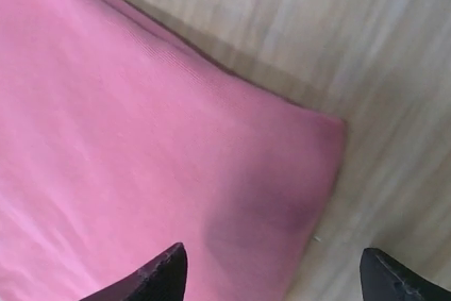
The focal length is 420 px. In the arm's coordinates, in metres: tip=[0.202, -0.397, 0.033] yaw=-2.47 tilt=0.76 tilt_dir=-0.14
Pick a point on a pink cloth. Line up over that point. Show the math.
Pink cloth: at (117, 148)
Spot straight below the gripper: (295, 245)
Error right in the image ≈ -0.083 m
Error up in the image ≈ 0.030 m
Image right, in the arm's axes = (cos(yaw), sin(yaw)) = (cos(-2.47), sin(-2.47)) = (-0.783, -0.622)
Image up, in the arm's axes = (-sin(yaw), cos(yaw)) = (0.622, -0.783)
Move = error right × image right + error up × image up = -0.083 × (-0.783, -0.622) + 0.030 × (0.622, -0.783) = (0.084, 0.028) m
Target = tip + move = (0.202, -0.397) + (0.084, 0.028) = (0.286, -0.369) m
Distance to move = √(0.084² + 0.028²) = 0.089 m
Lined up before the move (within 0.02 m)? 0.089 ≥ 0.02, so no
